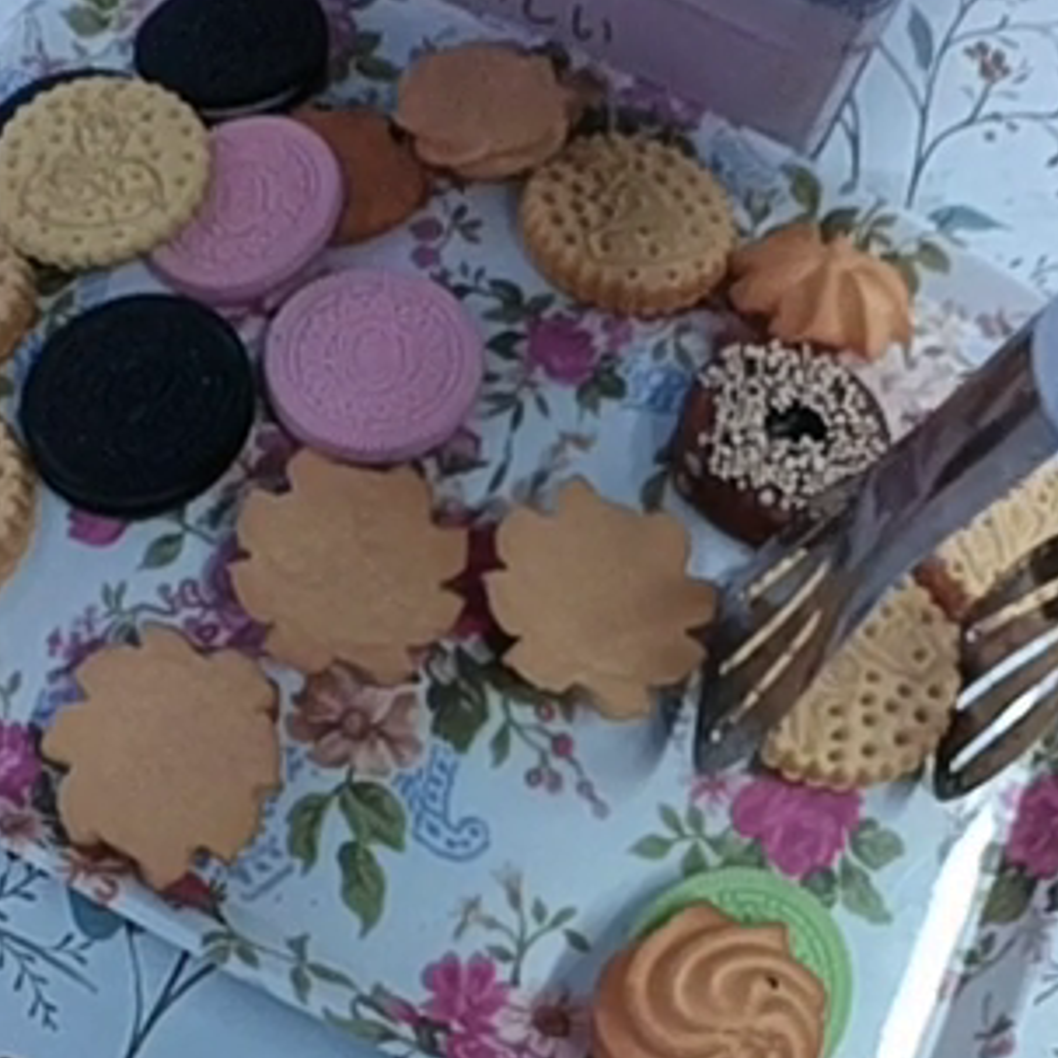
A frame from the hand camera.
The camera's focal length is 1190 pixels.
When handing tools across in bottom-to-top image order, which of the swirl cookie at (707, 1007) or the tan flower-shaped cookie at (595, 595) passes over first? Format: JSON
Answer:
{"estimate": "the swirl cookie"}
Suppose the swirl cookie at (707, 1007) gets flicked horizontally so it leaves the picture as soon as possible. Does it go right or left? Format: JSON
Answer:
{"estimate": "right"}
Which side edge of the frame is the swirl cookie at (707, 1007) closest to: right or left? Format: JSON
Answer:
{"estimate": "right"}
